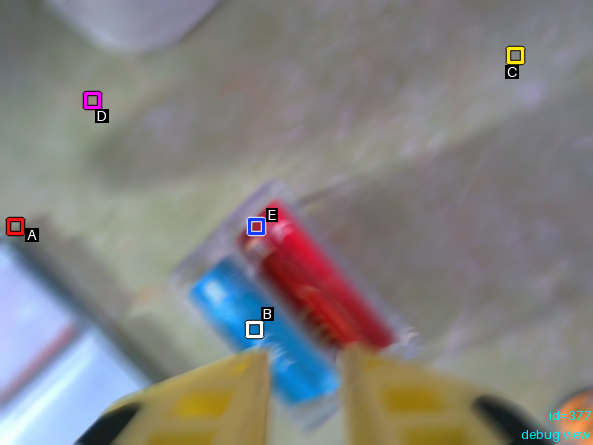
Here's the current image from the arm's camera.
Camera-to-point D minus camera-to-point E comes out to 0.048 meters.
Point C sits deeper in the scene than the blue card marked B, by 0.062 meters.
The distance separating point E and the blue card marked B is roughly 0.055 meters.
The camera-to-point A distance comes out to 0.210 meters.
